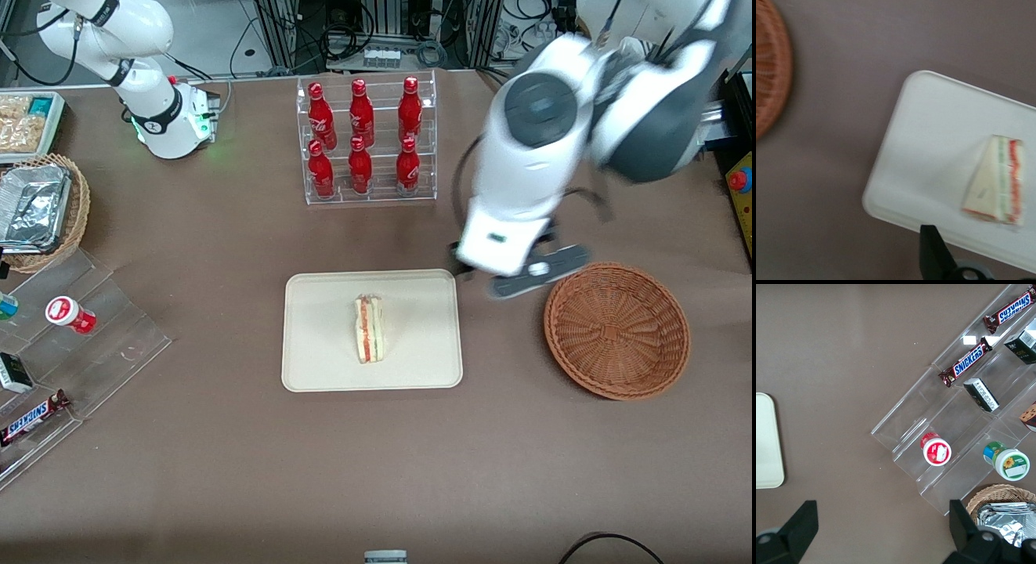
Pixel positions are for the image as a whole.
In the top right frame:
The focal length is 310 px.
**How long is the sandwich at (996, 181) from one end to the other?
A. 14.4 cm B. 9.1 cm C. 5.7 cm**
A

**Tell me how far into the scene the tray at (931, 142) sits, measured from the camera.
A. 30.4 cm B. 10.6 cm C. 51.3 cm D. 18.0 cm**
C

